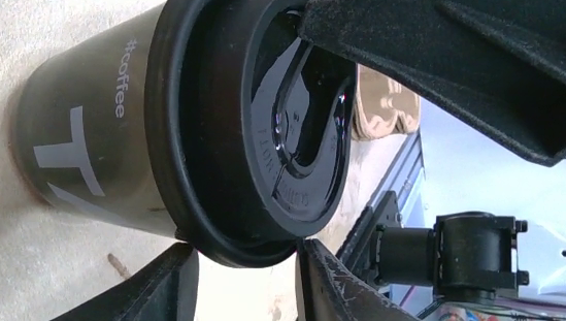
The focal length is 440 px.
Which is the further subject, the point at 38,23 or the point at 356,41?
the point at 38,23

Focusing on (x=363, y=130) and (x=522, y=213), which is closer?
(x=363, y=130)

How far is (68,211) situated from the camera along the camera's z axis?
0.158 meters

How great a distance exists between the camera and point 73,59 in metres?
0.138

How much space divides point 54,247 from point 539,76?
0.582 feet

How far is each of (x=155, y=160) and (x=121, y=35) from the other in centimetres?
4.4

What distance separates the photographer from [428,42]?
119 mm

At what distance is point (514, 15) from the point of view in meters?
0.110

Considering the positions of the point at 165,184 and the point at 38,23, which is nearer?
the point at 165,184

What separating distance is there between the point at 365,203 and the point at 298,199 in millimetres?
398

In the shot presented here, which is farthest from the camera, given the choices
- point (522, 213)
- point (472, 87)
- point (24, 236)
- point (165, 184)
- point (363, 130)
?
point (522, 213)

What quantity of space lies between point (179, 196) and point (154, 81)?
2.7 centimetres

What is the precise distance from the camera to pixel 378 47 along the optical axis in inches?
4.81

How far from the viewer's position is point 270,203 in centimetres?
11.1

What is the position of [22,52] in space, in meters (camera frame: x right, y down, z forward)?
(-0.099, -0.041, 0.165)

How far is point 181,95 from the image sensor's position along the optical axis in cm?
10.5

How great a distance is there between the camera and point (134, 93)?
0.110 metres

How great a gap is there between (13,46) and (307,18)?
11.5 cm

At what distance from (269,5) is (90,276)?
14.1cm

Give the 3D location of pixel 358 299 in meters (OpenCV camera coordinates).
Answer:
(0.016, 0.030, 0.094)

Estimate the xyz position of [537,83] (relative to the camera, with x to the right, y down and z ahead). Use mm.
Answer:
(69, -21, 122)

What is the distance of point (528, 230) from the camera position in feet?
1.354

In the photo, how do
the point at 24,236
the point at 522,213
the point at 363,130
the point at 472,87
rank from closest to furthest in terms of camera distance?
the point at 472,87 → the point at 24,236 → the point at 363,130 → the point at 522,213
